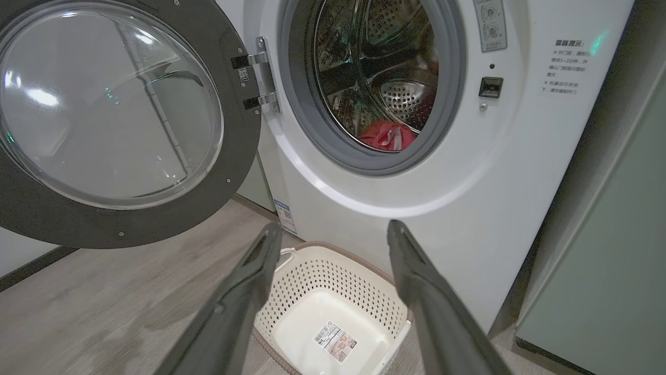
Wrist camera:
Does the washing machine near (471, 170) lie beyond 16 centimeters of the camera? yes
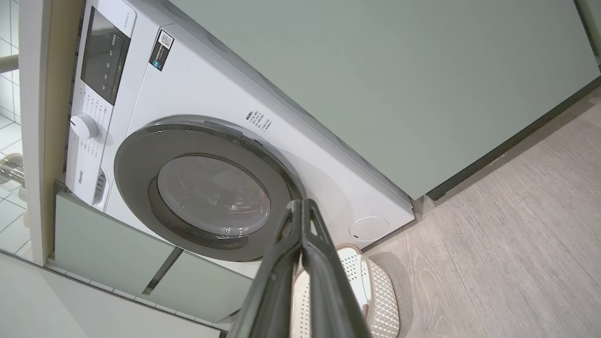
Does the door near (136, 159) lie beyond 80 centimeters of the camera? no
